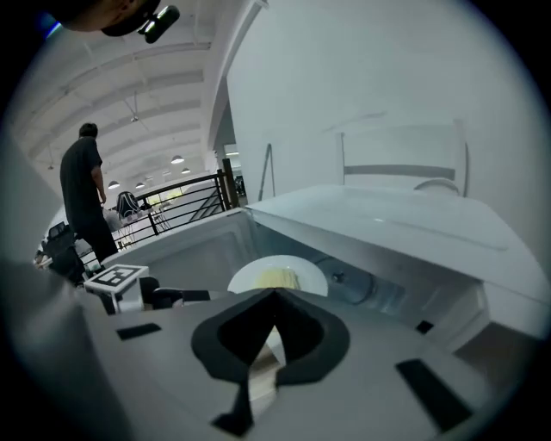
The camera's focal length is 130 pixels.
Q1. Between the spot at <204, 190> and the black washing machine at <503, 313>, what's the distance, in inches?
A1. I don't see the black washing machine anywhere in the frame.

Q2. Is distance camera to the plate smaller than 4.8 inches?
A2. No

